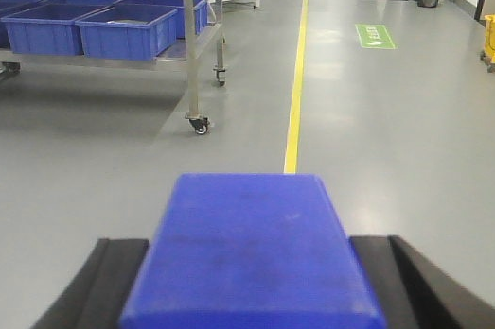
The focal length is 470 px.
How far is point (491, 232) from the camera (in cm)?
169.0
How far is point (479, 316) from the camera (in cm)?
7.7
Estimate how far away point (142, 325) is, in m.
0.07
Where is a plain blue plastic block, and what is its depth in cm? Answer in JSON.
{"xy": [252, 293], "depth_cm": 7.6}
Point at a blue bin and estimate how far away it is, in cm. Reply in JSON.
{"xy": [130, 31], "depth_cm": 206.7}
